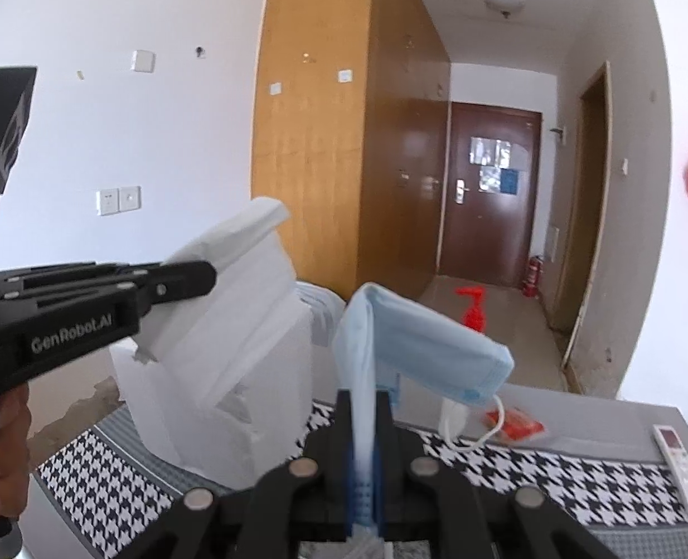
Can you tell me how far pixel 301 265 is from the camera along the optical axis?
1654mm

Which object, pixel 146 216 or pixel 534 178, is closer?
pixel 146 216

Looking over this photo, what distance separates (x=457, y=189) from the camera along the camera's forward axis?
3588 mm

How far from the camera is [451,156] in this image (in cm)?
352.4

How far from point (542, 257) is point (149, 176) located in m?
3.64

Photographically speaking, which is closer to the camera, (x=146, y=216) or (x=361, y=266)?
(x=146, y=216)

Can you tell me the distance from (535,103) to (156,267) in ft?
13.31

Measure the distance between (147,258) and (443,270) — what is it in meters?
3.32

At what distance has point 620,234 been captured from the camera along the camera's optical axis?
1.29 m

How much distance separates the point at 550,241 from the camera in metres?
3.00

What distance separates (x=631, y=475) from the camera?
0.27 m

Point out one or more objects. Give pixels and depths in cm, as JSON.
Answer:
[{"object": "pale blue face mask", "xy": [417, 341], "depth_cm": 14.0}]

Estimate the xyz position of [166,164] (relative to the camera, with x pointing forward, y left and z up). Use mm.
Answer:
(1156, 692, 464)

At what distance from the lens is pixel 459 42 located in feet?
8.57

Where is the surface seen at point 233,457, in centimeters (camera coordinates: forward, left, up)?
(28.6, 10.9, -16.9)

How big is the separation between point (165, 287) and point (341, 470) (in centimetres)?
11.8

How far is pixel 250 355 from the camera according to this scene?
21.3cm

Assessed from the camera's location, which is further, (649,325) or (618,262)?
(618,262)
